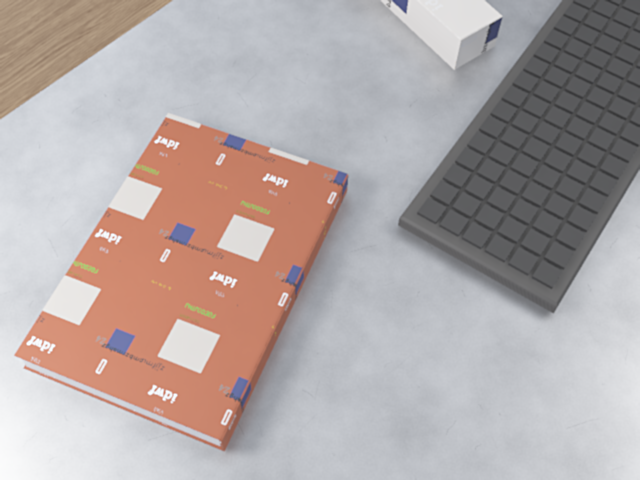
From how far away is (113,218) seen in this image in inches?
24.44

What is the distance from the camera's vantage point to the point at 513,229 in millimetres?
628

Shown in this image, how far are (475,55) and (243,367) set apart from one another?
0.35m

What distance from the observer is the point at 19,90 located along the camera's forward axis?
1.63m

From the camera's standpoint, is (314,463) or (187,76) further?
(187,76)

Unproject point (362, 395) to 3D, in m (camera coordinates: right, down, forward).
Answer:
(0.029, 0.105, 0.579)

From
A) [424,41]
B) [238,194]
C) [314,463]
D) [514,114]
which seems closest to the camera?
[314,463]

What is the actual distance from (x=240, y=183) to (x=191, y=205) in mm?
40

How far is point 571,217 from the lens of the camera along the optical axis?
634 mm

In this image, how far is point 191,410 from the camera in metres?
0.55

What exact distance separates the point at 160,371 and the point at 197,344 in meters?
0.03

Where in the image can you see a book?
(187,280)

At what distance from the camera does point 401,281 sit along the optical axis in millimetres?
624

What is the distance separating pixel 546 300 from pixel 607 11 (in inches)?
11.49

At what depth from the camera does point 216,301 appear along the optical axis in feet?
1.93

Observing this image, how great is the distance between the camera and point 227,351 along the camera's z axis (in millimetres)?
569

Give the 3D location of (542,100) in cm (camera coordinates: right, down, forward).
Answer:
(17.9, -11.2, 69.0)

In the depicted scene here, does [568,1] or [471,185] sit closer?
[471,185]
